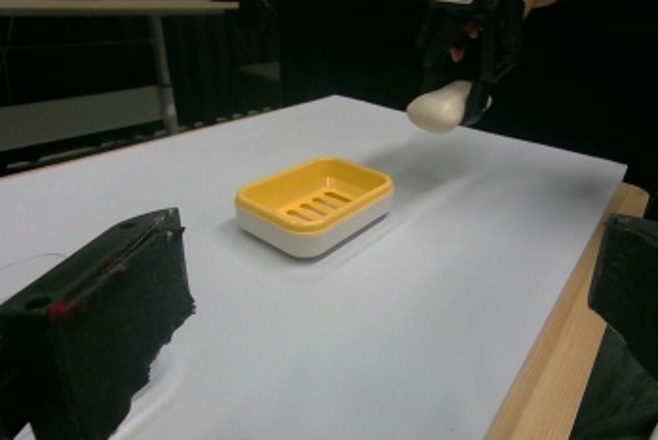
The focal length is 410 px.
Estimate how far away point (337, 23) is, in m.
0.993
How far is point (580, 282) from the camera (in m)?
0.337
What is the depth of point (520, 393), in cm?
23.9
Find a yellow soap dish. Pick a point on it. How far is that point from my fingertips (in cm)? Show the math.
Where the fingertips would meet: pixel (385, 239), depth ≈ 11.4 cm
Yellow soap dish: pixel (309, 206), depth ≈ 38.5 cm
Forward = object depth - fingertip depth = 38.5 - 11.4 = 27.1 cm
Right of the fingertips ≈ -4.8 cm
Down from the fingertips ≈ -1.2 cm
Distance = √(forward² + right² + down²) = √(27.1² + (-4.8)² + (-1.2)²) = 27.5 cm
